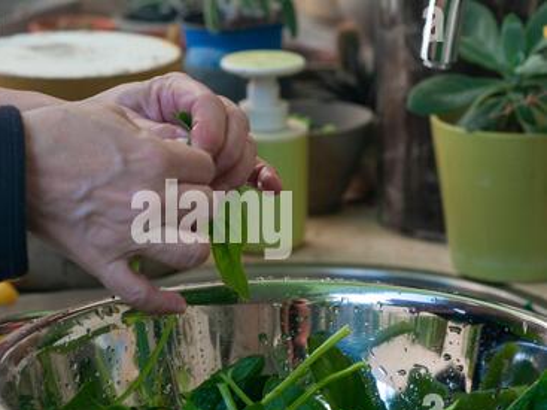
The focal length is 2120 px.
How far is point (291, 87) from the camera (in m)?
2.346
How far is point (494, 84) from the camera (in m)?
1.889
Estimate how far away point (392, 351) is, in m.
1.439
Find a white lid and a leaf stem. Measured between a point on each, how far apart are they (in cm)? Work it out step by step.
White lid: at (69, 55), depth ≈ 209.8 cm
Leaf stem: at (306, 364), depth ≈ 139.4 cm
Difference across the image ≈ 33.2 cm
Depth difference = 209.8 - 139.4 = 70.4 cm
Straight-line distance = √(difference across the image² + depth difference²) = √(33.2² + 70.4²) = 77.8 cm
